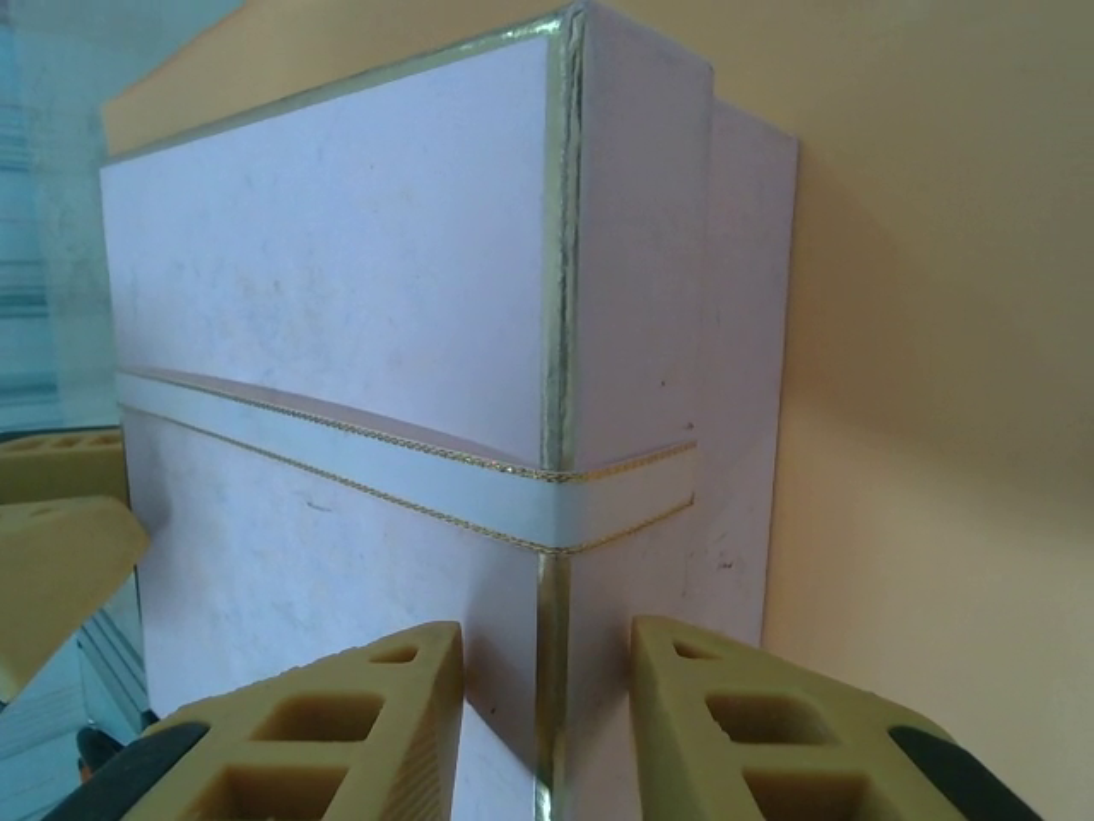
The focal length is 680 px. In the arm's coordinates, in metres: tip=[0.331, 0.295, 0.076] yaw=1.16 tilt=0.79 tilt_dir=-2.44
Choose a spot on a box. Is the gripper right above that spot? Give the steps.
Box: at (450, 277)
Where the gripper would land: (547, 649)
Gap right in the image ~ -0.009 m
Gap up in the image ~ 0.052 m
Image right, in the arm's axes = (cos(yaw), sin(yaw)) = (cos(1.16), sin(1.16)) = (0.399, 0.917)
Image up, in the arm's axes = (-sin(yaw), cos(yaw)) = (-0.917, 0.399)
Move = gap right * image right + gap up * image up = -0.009 * (0.399, 0.917) + 0.052 * (-0.917, 0.399) = (-0.051, 0.012) m
Goal = tip + move = (0.331, 0.295) + (-0.051, 0.012) = (0.280, 0.307) m
Length of the move = sqrt((-0.051)**2 + 0.012**2) = 0.052 m
Lined up (within 0.02 m)? 0.052 >= 0.02, so no
